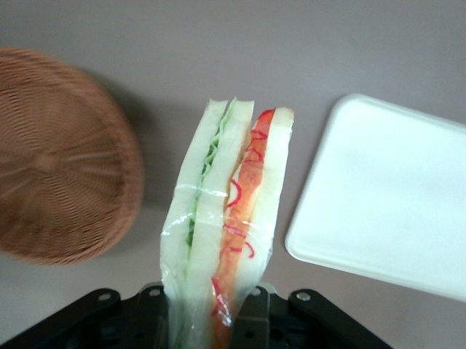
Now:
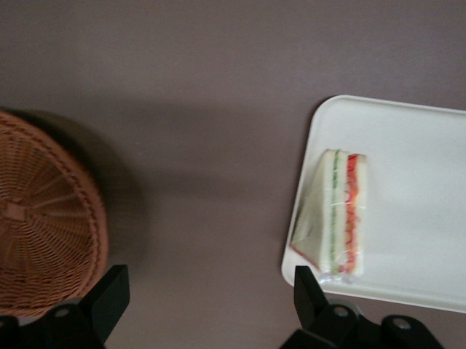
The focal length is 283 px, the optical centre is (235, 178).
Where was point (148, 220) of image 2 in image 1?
[170, 186]
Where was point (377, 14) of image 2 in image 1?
[395, 33]
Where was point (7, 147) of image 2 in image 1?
[48, 99]
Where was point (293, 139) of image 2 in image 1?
[312, 128]
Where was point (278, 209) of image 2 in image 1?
[289, 187]
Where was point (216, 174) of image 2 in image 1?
hidden
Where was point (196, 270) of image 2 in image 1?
hidden
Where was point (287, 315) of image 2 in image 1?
[282, 285]
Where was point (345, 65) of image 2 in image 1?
[364, 70]
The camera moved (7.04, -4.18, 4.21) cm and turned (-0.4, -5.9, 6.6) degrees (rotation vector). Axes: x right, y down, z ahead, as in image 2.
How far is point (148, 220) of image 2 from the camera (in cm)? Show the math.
Same point in image 1: (170, 186)
Lens distortion: small
Corrected for the turn = (170, 186) rotated by (0.4, 5.9, -6.6) degrees = (201, 190)
Parallax in x = 201 - 148 = 53 px
Pixels from centre = 201 - 235 = -34 px
Depth = (focal length * move right - pixels from centre * move ahead) / parallax = (283 * 7.04 - (-34) * 4.21) / 53 = (1992.32 - (-143.14)) / 53 = 2135.46 / 53 = 40.3 cm
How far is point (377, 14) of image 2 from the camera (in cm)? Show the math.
Same point in image 1: (395, 33)
Lens distortion: small
Corrected for the turn = (395, 33) rotated by (0.4, 5.9, -6.6) degrees = (417, 1)
Parallax in x = 417 - 377 = 40 px
Pixels from centre = 417 - 235 = 182 px
Depth = (focal length * move right - pixels from centre * move ahead) / parallax = (283 * 7.04 - 182 * 4.21) / 40 = (1992.32 - 766.22) / 40 = 1226.1 / 40 = 30.7 cm
